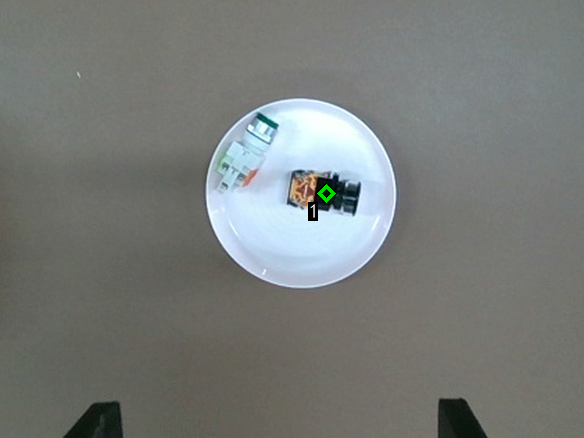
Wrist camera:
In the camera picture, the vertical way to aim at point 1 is up.
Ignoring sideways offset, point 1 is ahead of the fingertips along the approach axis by 346 mm.
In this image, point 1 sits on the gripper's right.
